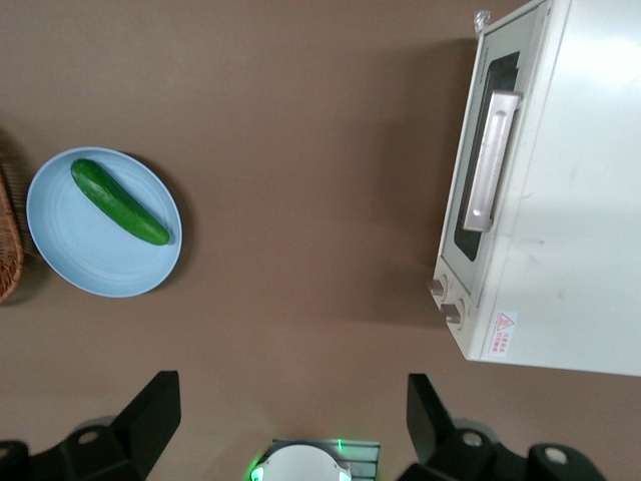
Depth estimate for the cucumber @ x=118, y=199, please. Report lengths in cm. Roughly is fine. about 54 cm
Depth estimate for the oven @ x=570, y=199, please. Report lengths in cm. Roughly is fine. about 36 cm
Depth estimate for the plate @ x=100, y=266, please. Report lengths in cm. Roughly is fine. about 60 cm
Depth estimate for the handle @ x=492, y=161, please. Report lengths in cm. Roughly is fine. about 37 cm
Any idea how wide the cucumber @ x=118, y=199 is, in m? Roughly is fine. about 0.04 m
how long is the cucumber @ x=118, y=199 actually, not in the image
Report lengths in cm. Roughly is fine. about 16 cm
